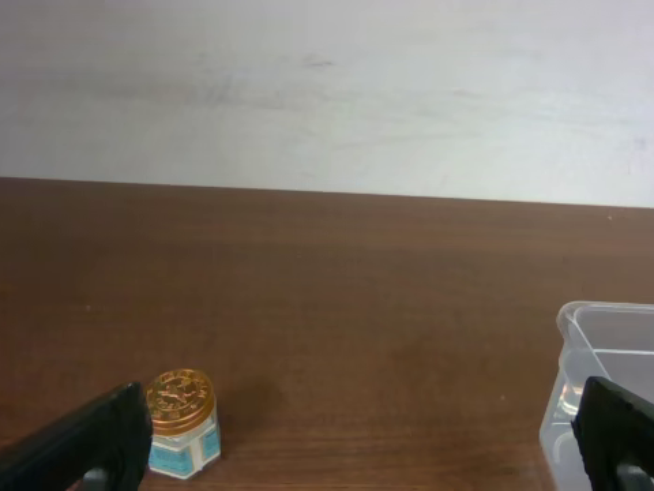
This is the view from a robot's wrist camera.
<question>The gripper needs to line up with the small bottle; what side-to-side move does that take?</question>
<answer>left by 4.0in</answer>
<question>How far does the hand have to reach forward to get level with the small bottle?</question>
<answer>approximately 4.3in</answer>
